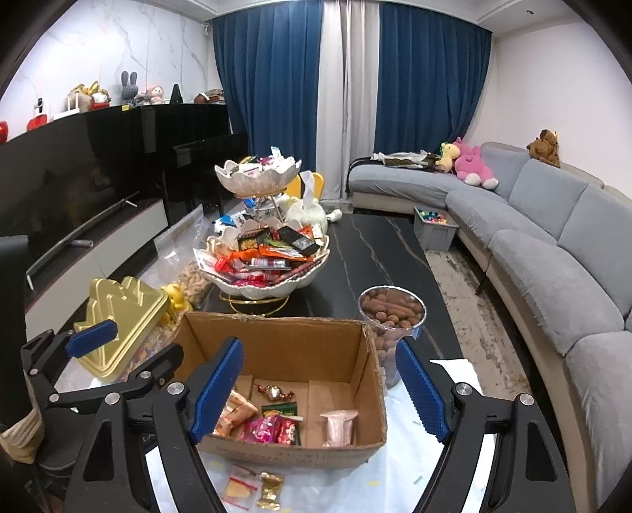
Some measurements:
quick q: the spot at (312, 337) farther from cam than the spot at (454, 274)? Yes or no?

no

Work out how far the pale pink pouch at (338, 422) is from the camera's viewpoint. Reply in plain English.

The camera is 271 mm from the pale pink pouch at (338, 422).

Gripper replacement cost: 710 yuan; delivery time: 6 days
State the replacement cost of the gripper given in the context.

The gripper replacement cost is 710 yuan.

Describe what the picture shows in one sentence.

Black robot grippers with blue pads reach toward an open cardboard box of wrapped snacks on a table in a living room, with a tiered snack dish, a grey sofa and blue curtains behind.

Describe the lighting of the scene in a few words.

Bright, fairly even indoor lighting

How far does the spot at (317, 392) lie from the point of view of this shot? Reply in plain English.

Roughly 334 mm.

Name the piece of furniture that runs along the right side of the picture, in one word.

Sofa

